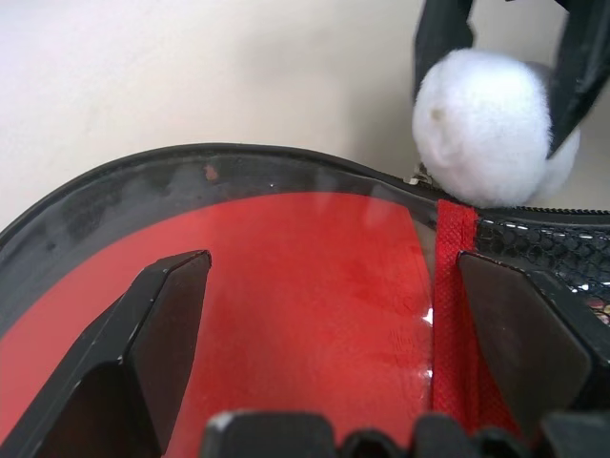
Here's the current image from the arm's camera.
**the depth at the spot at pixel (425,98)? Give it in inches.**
about 4.5 inches

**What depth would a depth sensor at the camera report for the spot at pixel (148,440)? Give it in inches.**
about 2.6 inches

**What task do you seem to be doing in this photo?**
Handling a fluffy white pom-pom-like item

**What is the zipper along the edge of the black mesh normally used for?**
Opening and closing something

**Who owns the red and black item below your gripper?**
I can't tell from the photo who owns it.

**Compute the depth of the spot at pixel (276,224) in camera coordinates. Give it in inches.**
about 5.1 inches

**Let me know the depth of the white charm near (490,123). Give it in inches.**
about 3.9 inches

